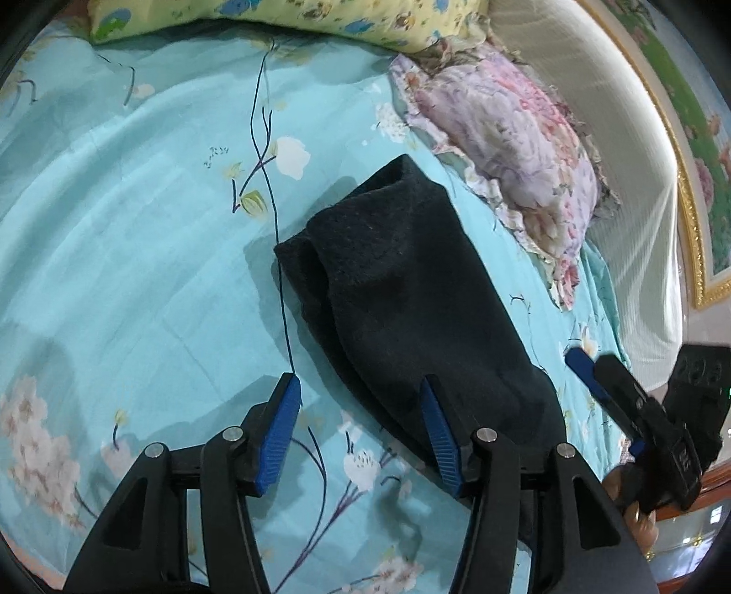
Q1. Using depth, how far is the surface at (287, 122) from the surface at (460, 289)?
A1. about 0.160 m

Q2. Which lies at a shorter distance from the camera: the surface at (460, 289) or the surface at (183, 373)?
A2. the surface at (183, 373)

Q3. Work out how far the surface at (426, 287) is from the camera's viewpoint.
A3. about 0.157 m

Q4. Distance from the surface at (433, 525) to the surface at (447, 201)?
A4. about 0.216 m

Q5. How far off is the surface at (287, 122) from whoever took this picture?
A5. about 0.155 m

